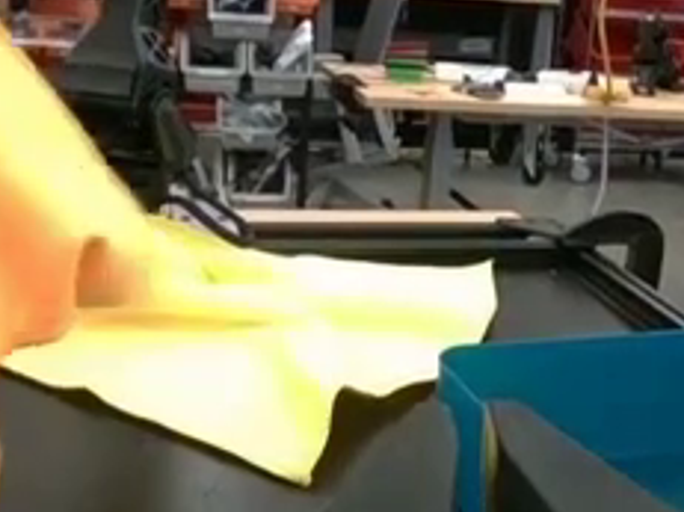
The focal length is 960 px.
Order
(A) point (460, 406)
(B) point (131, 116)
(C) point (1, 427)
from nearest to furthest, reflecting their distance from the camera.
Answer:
(A) point (460, 406) → (C) point (1, 427) → (B) point (131, 116)

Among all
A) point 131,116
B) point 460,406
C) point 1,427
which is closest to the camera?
point 460,406

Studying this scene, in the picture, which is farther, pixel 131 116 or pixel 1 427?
pixel 131 116

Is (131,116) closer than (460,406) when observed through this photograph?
No

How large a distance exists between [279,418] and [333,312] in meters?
0.140

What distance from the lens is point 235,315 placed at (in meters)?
0.611

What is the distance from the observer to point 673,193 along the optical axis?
4654mm

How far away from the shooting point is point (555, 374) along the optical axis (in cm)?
46.5

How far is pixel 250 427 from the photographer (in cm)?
49.7

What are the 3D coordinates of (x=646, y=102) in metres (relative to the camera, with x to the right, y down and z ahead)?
(0.795, -0.398, 2.471)

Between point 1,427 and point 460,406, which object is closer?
point 460,406

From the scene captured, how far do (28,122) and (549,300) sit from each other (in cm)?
49.4

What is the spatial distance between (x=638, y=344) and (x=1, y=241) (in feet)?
1.023

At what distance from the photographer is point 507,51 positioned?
4.910 meters

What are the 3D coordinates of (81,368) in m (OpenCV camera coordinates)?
(-0.149, 0.065, 0.552)

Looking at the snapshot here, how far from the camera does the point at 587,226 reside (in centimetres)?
81.3

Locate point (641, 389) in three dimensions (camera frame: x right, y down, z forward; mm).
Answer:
(153, 68, 481)

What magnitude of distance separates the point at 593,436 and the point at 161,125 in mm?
399

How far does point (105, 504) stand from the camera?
0.433 m

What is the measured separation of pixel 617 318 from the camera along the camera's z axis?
2.307ft

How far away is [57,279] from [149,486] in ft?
0.545

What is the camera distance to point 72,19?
236.7cm

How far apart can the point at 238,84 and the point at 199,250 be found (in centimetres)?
162.3
